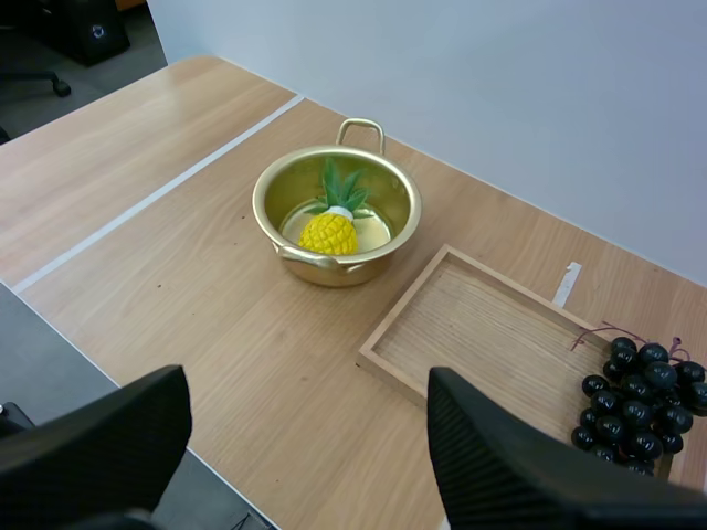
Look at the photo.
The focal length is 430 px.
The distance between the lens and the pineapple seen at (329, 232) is 0.416m.
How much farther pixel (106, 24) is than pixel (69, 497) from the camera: 1.842m.
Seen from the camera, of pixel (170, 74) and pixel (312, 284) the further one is pixel (170, 74).
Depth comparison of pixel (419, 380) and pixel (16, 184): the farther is pixel (16, 184).
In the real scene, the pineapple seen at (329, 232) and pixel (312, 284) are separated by 0.062m, point to point.
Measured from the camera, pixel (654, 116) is 0.398m away.
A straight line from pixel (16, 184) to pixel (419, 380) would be 0.515m long.
